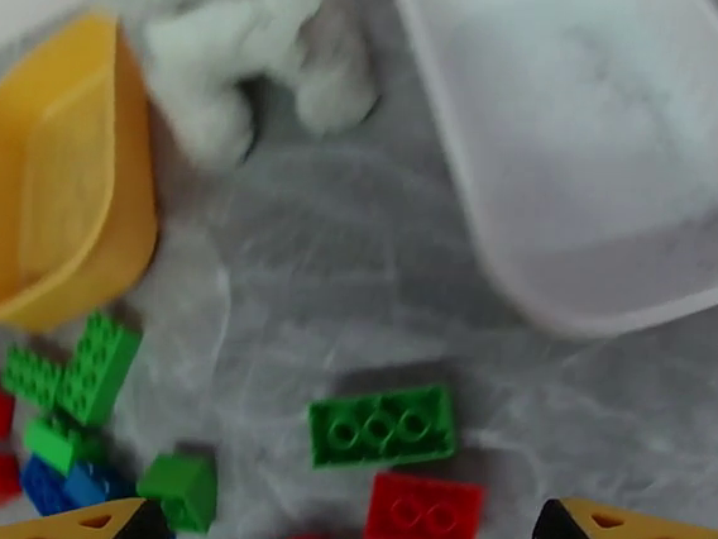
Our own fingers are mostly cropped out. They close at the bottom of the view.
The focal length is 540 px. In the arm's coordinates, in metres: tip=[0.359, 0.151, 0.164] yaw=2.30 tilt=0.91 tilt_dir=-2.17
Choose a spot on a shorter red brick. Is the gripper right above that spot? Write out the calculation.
Shorter red brick: at (425, 510)
Where the gripper would land: (446, 499)
Error right in the image: about -0.010 m
Error up in the image: about -0.005 m
Image right, in the arm's axes = (cos(yaw), sin(yaw)) = (cos(2.30), sin(2.30)) = (-0.666, 0.746)
Image up, in the arm's axes = (-sin(yaw), cos(yaw)) = (-0.746, -0.666)
Move = error right * image right + error up * image up = -0.010 * (-0.666, 0.746) + (-0.005) * (-0.746, -0.666) = (0.010, -0.004) m
New position = tip + move = (0.359, 0.151) + (0.010, -0.004) = (0.369, 0.147) m
Length of the move = sqrt(0.010^2 + (-0.004)^2) = 0.011 m
Lined up (within 0.02 m)? 0.011 < 0.02, so yes
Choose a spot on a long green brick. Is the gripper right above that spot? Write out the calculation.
Long green brick: at (382, 425)
Where the gripper would land: (446, 499)
Error right in the image: about -0.028 m
Error up in the image: about 0.035 m
Image right, in the arm's axes = (cos(yaw), sin(yaw)) = (cos(2.30), sin(2.30)) = (-0.666, 0.746)
Image up, in the arm's axes = (-sin(yaw), cos(yaw)) = (-0.746, -0.666)
Move = error right * image right + error up * image up = -0.028 * (-0.666, 0.746) + 0.035 * (-0.746, -0.666) = (-0.007, -0.044) m
New position = tip + move = (0.359, 0.151) + (-0.007, -0.044) = (0.352, 0.107) m
Length of the move = sqrt((-0.007)^2 + (-0.044)^2) = 0.045 m
Lined up (within 0.02 m)? 0.045 >= 0.02, so no
